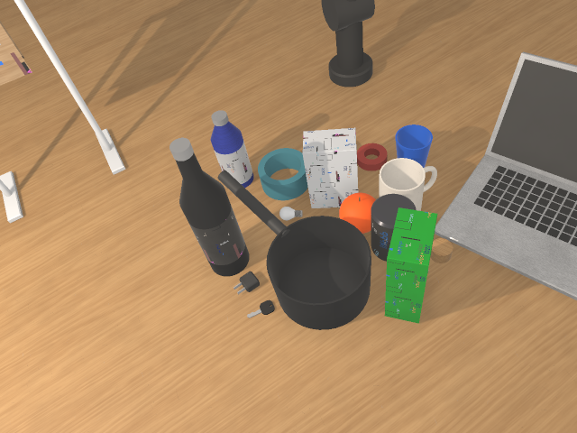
Subtracting the depth of the box at column 408, row 263 from that of the cylinder at column 441, row 251 gives 17.8cm.
The scene depth at the plug at column 248, row 282 is 85.4cm.
The surface at column 409, row 282 is at a depth of 69.2cm.
A straight line from the cylinder at column 441, row 251 to the plug at column 248, row 282 would be 34.2cm long.
The vector from the box at column 408, row 263 to the surface at column 411, row 268 has a length of 1.1cm.
The surface at column 554, row 183 sits 90.1cm from the camera.
When the surface at column 361, row 60 and the surface at column 533, row 216 are compared by camera distance, the farther is the surface at column 361, row 60.
From the lens, the surface at column 498, row 136 is about 93.6cm away.
